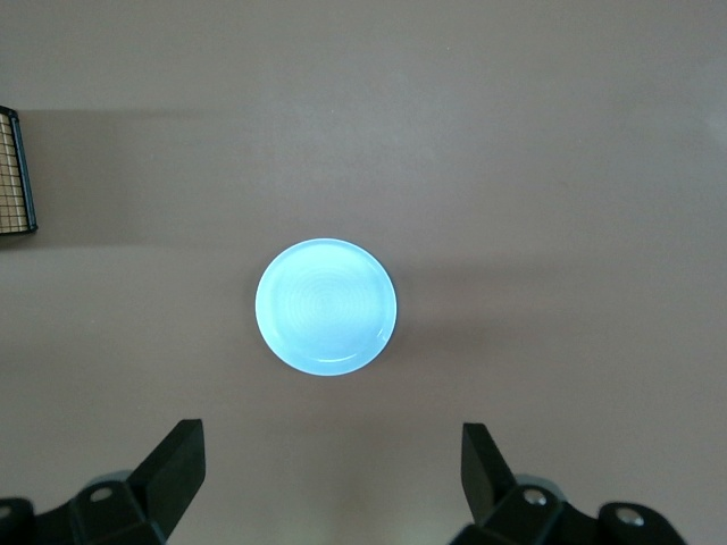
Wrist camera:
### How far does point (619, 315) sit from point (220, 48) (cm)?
61.9 centimetres

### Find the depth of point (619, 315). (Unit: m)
0.582 metres

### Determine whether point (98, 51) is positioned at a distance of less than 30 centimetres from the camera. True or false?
false

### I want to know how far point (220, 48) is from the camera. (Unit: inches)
21.3 inches

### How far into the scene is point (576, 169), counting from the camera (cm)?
55.3 centimetres

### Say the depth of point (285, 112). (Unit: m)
0.553 metres

